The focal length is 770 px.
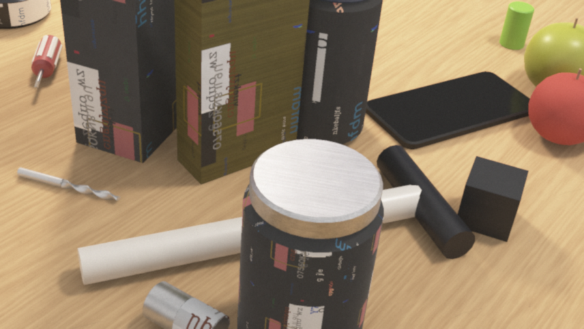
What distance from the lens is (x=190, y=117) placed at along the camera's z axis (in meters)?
0.592

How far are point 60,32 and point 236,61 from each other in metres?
0.310

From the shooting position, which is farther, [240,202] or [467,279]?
[240,202]

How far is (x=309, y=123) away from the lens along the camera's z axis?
649mm

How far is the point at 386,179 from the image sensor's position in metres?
0.640

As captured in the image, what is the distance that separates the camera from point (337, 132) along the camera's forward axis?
65.5 cm

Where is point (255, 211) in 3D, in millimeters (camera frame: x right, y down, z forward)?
(-20, 26, 419)

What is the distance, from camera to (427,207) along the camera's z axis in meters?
0.578

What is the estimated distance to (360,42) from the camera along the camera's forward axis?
0.609m

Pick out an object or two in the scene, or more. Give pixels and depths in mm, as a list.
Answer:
- cylinder (516, 25): 826 mm
- jar (309, 237): 403 mm
- hammer (227, 234): 537 mm

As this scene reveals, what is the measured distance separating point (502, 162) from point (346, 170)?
28.7 centimetres

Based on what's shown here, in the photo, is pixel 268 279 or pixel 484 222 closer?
pixel 268 279

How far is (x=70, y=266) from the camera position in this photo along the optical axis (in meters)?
0.534

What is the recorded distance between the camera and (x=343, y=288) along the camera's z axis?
426 mm

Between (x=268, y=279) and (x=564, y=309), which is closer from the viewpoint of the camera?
(x=268, y=279)

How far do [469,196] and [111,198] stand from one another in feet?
0.890

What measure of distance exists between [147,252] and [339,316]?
15.0cm

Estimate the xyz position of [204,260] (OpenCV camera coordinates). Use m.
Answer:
(-0.061, 0.067, 0.543)
